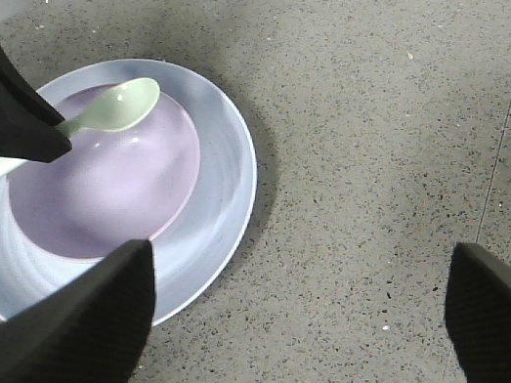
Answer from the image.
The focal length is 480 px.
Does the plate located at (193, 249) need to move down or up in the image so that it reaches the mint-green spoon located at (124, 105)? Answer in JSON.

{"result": "up"}

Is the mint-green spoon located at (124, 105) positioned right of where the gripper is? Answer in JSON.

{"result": false}

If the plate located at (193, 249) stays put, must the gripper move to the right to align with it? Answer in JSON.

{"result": false}

